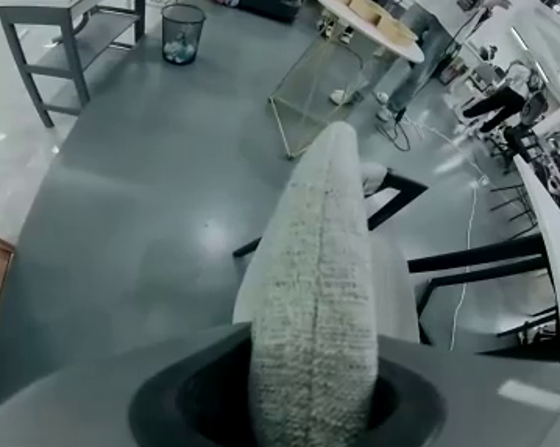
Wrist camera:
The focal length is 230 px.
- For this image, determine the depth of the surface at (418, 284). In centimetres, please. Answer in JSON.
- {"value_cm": 116.1}
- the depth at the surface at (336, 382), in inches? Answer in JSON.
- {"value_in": 2.7}
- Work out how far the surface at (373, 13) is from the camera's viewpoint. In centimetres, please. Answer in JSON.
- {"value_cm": 57.3}
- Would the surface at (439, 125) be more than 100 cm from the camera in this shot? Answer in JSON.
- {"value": true}
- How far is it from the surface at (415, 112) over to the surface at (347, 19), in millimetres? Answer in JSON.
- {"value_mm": 1898}
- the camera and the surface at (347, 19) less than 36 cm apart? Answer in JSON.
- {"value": false}
